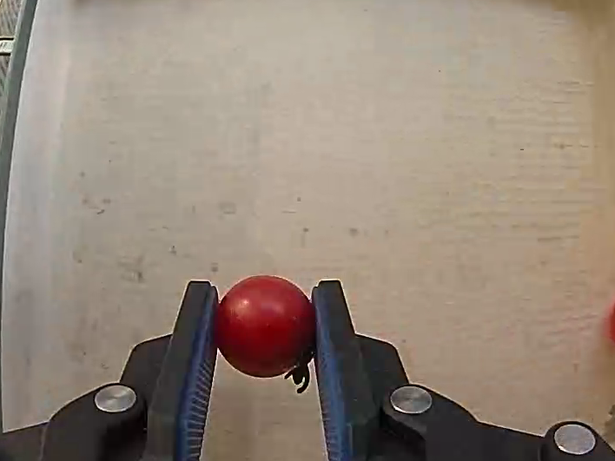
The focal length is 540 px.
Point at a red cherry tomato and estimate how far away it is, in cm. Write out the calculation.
Pixel: (267, 325)
Endpoints: (265, 275), (265, 376)
Size in the image = 376 − 275 = 101 px
Real size ≈ 2.2 cm
Depth = focal length × real size / size in the image = 540 × 2.2 / 101 = 11.8 cm
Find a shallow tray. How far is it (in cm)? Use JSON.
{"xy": [412, 82], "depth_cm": 17.0}
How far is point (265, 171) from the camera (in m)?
0.165
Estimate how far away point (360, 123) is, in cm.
16.7
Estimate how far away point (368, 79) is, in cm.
17.1
